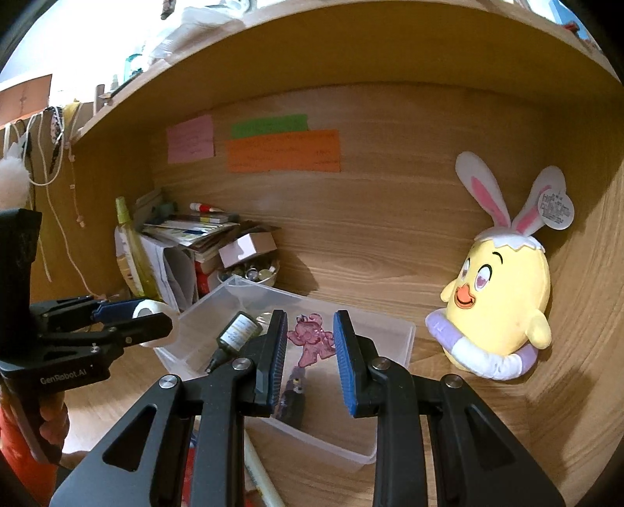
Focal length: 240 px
The range from the camera to the pink charm at column 312, row 343 is 12.2cm.
Measured from the camera, the point at column 155, row 204 is 45.7cm away.
The point at column 173, row 188 appears at a camera distance of 47.4cm.
Of the two, the point at column 319, row 75 and the point at column 311, row 343, the farther is the point at column 319, row 75.
The segment joining the pink charm at column 312, row 343 and the point at column 155, row 204 has a length of 51.2cm.
A straight line from the point at column 430, row 75 to the point at column 452, row 293 would be 27.0cm long.
Relative to the camera, the point at column 452, row 293 is deeper than the point at column 430, row 75 by 9.0cm.
